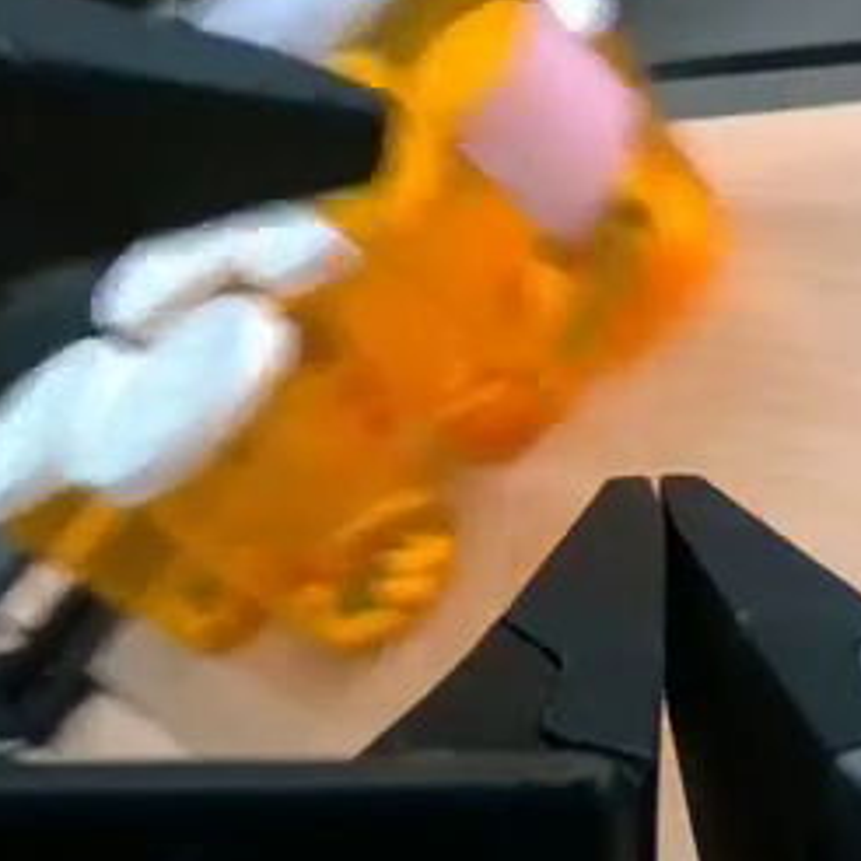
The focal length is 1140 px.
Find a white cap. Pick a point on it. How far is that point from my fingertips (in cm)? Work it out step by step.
Where the fingertips would meet: pixel (671, 517), depth ~ 10.9 cm
White cap: pixel (176, 407), depth ~ 20.1 cm
Forward = object depth - fingertip depth = 20.1 - 10.9 = 9.2 cm
Right of the fingertips ~ -7.9 cm
Down from the fingertips ~ -0.4 cm
Total distance = sqrt(forward**2 + right**2 + down**2) = sqrt(9.2**2 + (-7.9)**2 + (-0.4)**2) = 12.1 cm
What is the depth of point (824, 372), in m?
0.20
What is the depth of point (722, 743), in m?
0.08
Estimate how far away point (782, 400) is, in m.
0.20
